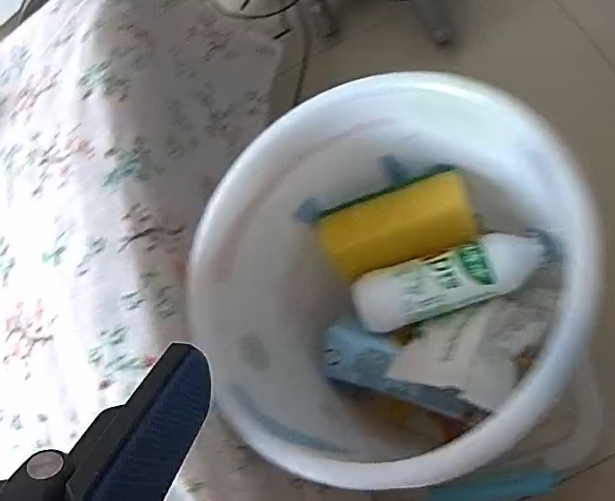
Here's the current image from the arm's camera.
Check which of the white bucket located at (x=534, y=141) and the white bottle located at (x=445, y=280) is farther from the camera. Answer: I think the white bottle.
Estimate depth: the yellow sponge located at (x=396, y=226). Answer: 30.7 centimeters or so.
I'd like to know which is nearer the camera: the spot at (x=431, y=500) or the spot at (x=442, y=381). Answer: Should be the spot at (x=442, y=381).
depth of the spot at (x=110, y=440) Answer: About 8.5 centimeters.
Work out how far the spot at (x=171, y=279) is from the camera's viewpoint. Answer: 26.9 centimeters from the camera.
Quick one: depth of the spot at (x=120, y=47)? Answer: Somewhere near 37.1 centimeters.
